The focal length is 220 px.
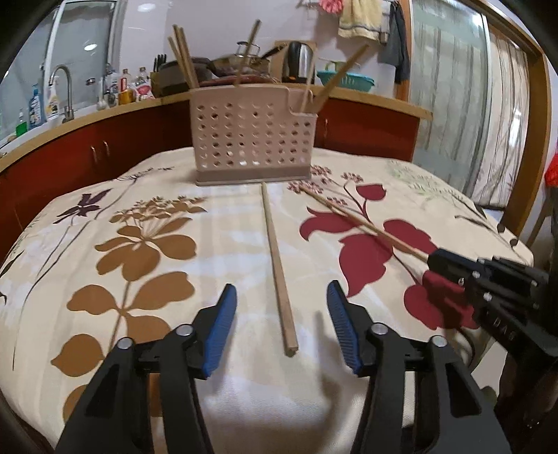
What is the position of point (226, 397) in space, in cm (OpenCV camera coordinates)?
(-3.0, 8.9, 8.9)

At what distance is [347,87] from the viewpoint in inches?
31.22

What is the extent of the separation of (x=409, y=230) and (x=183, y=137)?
0.980 m

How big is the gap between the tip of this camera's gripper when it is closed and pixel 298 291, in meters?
0.030

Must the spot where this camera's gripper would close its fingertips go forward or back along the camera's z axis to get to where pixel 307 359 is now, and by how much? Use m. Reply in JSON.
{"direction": "back", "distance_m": 0.018}

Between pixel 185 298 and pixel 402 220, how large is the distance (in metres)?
0.264

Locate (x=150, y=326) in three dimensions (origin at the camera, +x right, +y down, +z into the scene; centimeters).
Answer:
(-9.1, 6.4, 12.0)

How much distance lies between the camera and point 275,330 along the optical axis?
12.8 centimetres

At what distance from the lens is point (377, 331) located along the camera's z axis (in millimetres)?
73

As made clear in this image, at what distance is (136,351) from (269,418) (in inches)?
2.93

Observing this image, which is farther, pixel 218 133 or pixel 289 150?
pixel 289 150

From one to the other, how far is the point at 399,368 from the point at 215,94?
0.315 meters

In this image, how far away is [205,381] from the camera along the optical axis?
96 mm

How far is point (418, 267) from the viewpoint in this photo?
0.180m

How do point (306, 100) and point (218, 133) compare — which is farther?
point (306, 100)

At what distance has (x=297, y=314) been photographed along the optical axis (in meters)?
0.139

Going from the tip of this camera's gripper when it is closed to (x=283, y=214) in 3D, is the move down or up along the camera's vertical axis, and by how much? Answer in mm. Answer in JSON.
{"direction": "up", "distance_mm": 57}

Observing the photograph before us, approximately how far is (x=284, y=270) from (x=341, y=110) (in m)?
0.679

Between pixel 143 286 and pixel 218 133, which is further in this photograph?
pixel 218 133

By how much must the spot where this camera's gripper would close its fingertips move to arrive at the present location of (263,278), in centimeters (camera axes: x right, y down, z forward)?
(-1.3, -0.1, 3.3)

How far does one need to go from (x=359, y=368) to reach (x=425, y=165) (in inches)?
69.31

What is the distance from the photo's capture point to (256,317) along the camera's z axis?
13.6cm

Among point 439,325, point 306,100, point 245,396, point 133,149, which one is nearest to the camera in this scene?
point 245,396

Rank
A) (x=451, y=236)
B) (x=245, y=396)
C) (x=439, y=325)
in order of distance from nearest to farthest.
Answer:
(x=245, y=396) → (x=439, y=325) → (x=451, y=236)

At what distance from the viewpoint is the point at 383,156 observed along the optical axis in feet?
2.228

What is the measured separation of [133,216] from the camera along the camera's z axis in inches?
9.11

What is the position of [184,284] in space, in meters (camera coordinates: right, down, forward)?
(-0.075, 0.039, 0.153)
